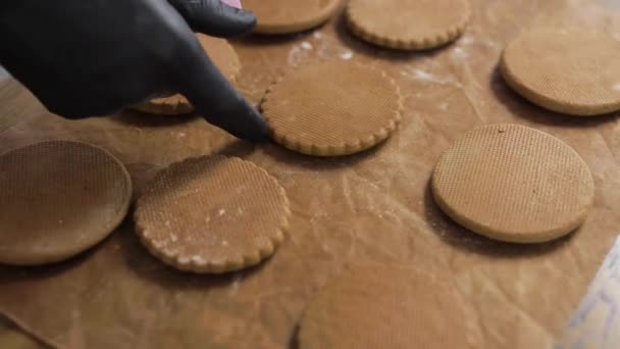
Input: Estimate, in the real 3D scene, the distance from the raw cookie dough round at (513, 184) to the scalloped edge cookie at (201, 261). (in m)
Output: 0.151 meters
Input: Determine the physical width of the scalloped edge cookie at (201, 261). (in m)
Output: 0.068 meters
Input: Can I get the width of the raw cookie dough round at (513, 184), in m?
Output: 0.076 meters
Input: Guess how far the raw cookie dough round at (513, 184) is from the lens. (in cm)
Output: 46.3 centimeters
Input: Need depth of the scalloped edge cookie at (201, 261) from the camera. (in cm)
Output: 43.5 centimeters
